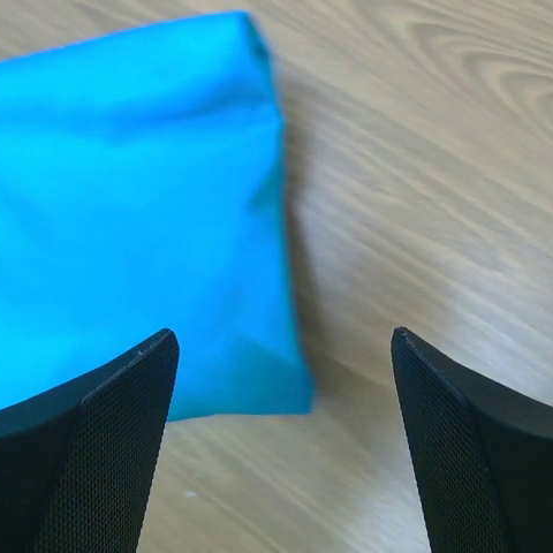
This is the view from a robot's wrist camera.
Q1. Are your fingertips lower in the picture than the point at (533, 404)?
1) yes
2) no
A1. 2) no

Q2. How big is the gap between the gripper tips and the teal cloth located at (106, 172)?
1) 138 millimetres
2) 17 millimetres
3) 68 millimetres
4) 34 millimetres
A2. 1) 138 millimetres

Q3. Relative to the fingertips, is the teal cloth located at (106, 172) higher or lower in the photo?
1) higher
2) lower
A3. 1) higher

